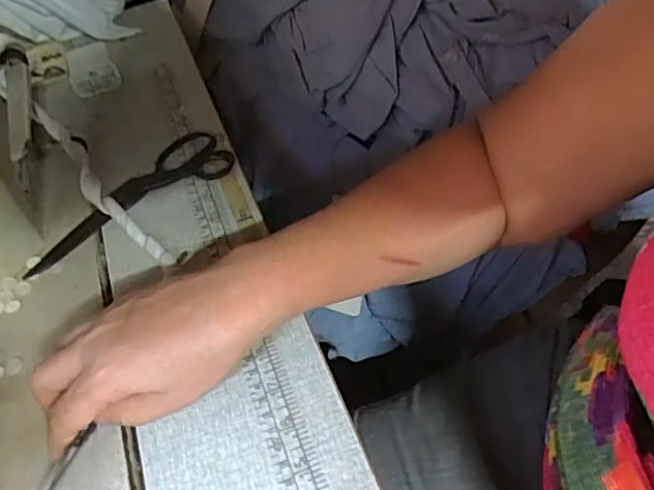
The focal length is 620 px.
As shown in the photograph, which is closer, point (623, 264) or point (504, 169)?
point (504, 169)

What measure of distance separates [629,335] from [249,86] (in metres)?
0.461

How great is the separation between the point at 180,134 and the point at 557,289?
1.476ft

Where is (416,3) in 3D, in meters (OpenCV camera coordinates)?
(0.079, -0.212, 0.537)

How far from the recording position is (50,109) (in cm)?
56.7

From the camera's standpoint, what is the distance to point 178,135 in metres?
0.533

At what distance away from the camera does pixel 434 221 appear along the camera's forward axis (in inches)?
14.46

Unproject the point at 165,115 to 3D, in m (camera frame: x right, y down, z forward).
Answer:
(-0.144, -0.116, 0.553)

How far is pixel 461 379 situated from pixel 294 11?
373 mm

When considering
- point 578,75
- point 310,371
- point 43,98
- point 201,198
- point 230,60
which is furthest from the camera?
point 230,60

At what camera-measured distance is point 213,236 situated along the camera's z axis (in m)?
0.442

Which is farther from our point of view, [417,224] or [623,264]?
[623,264]

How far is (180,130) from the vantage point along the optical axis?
536 mm

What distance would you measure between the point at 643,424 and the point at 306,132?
40.0 centimetres

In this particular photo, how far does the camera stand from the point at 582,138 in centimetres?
32.2

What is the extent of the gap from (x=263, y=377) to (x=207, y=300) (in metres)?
0.069

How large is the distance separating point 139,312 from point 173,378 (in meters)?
0.039

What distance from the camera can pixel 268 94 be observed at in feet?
2.028

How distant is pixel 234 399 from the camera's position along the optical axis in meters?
0.352

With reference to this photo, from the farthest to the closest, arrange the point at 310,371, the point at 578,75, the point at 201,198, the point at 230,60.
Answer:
the point at 230,60 → the point at 201,198 → the point at 310,371 → the point at 578,75

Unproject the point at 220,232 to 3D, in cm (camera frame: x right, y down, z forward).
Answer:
(-7.6, -0.9, 44.2)

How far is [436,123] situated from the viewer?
573mm
